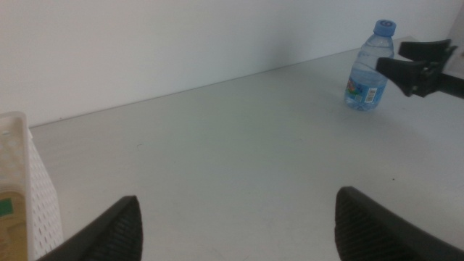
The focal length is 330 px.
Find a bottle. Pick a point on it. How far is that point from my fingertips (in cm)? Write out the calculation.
Where the fingertips would meet: pixel (245, 210), depth ≈ 11.9 cm
Bottle: pixel (366, 84), depth ≈ 58.5 cm
Forward = object depth − fingertip depth = 58.5 − 11.9 = 46.6 cm
Right of the fingertips ≈ 22.9 cm
Down from the fingertips ≈ -11.3 cm
Straight-line distance = √(forward² + right² + down²) = √(46.6² + 22.9² + (-11.3)²) = 53.1 cm
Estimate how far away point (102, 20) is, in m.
0.518
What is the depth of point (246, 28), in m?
0.634
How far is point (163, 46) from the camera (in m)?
0.590
